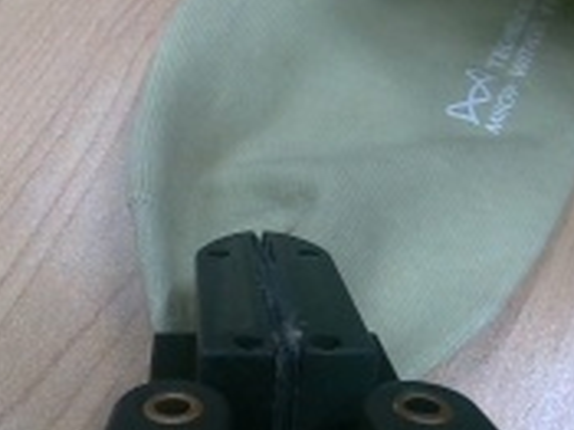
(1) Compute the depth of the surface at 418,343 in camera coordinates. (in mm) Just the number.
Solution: 99
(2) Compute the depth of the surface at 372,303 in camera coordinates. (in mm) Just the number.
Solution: 101
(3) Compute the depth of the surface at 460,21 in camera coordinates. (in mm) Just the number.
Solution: 142
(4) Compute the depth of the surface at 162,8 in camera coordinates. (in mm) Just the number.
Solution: 149
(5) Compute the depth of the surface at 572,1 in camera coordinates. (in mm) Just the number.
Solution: 147
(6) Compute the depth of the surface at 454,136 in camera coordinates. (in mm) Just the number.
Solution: 123
